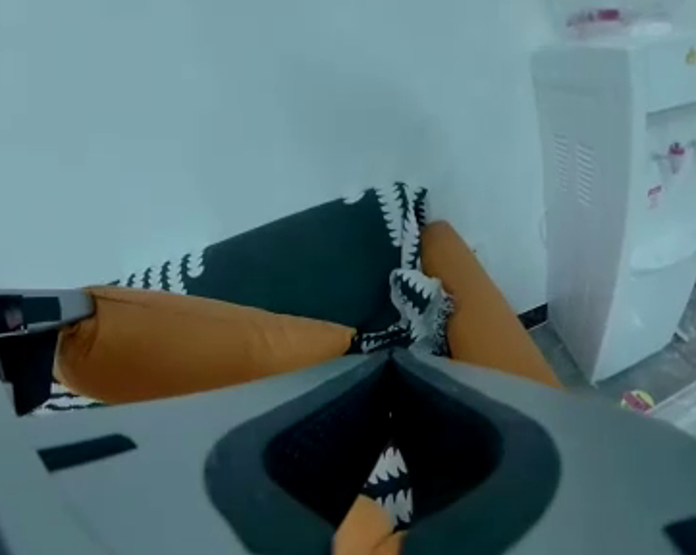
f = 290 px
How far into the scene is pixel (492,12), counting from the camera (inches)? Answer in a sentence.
That's 13.8 in.

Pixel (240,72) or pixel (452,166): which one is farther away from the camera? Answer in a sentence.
Pixel (452,166) sits farther back.

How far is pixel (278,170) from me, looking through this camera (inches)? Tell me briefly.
Estimated at 21.9 in.

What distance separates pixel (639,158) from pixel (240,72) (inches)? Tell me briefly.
27.1 in or so.

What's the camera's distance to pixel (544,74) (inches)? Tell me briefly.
14.8 in or so.

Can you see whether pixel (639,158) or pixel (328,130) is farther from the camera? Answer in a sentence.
It would be pixel (328,130).

